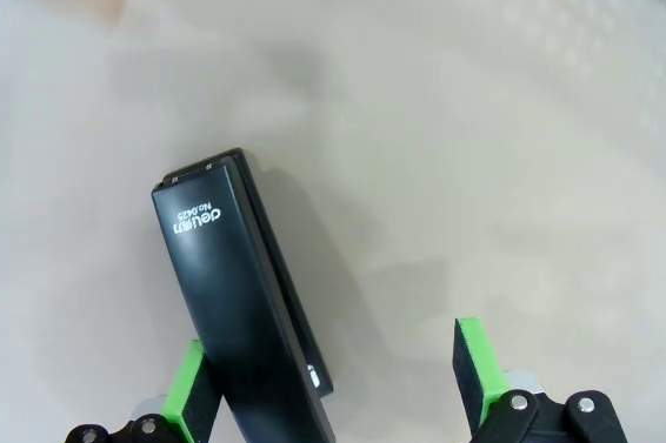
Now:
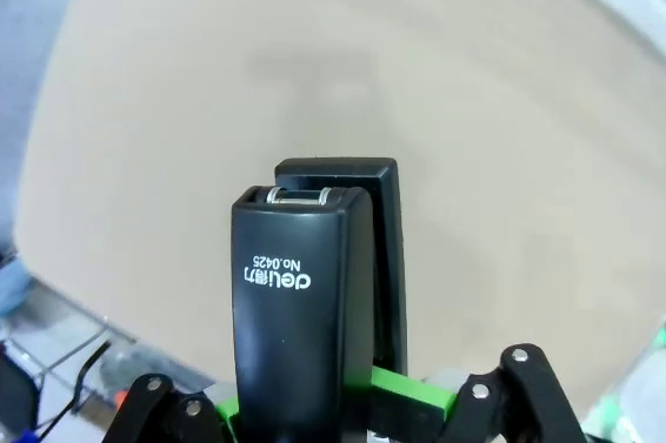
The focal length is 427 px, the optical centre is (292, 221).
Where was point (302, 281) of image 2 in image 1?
moved
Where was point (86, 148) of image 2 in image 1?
[37, 312]
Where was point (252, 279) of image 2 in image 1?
moved
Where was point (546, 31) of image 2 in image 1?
out of view
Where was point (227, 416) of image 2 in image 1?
on the gripper
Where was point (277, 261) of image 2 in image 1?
moved
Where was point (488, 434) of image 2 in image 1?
on the gripper
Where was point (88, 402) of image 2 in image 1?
out of view
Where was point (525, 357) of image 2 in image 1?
on the gripper
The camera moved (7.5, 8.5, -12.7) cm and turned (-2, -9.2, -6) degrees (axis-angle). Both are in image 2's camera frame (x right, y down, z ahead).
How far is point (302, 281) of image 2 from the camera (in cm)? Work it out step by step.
In image 1: it moved, so can't triangulate
Depth: about 8.8 cm
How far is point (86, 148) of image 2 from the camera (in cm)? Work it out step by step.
In image 1: (37, 312)
Lens distortion: too large to triangulate
Depth: about 31.9 cm
